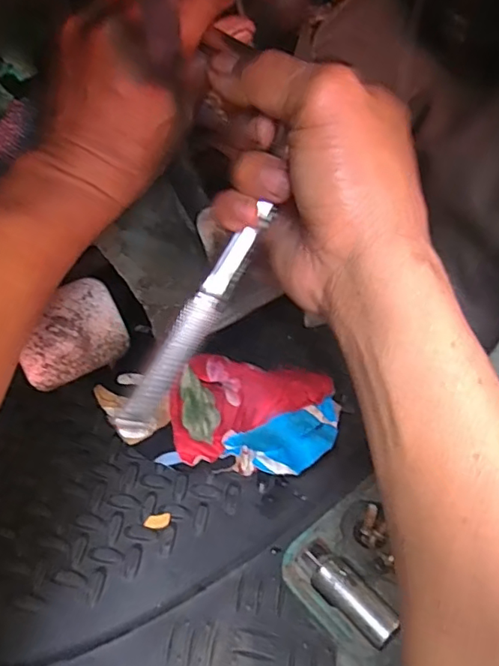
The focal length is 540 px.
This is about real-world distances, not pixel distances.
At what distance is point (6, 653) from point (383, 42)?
21.13 inches

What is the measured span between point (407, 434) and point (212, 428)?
0.213 meters

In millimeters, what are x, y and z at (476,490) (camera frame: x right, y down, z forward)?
(74, 52, 177)

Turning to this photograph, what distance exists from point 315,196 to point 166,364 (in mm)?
103

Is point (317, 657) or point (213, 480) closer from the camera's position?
point (317, 657)

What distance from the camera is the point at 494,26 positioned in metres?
0.444

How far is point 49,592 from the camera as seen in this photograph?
0.337m

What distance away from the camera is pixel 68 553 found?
35.4 cm

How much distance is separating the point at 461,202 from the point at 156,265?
270mm

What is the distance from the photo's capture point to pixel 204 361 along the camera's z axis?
15.72 inches

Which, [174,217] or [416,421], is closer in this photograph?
[416,421]

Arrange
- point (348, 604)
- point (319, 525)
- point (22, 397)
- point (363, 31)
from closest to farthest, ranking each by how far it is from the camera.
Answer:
point (348, 604)
point (319, 525)
point (22, 397)
point (363, 31)

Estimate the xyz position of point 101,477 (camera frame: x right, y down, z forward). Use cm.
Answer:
(-10.8, 10.5, 39.3)

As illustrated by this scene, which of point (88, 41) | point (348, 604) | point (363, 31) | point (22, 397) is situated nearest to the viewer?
point (88, 41)

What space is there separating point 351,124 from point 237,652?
28.6 centimetres

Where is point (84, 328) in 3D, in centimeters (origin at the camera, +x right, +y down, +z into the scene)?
(-9.1, -0.2, 29.6)

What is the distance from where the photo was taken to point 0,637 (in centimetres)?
31.4

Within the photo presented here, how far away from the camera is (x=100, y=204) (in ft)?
0.906

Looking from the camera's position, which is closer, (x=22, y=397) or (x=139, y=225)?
(x=139, y=225)

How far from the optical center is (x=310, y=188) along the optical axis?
207mm

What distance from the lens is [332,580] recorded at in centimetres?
30.8

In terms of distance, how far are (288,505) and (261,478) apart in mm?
28

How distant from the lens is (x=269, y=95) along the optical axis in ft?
0.706
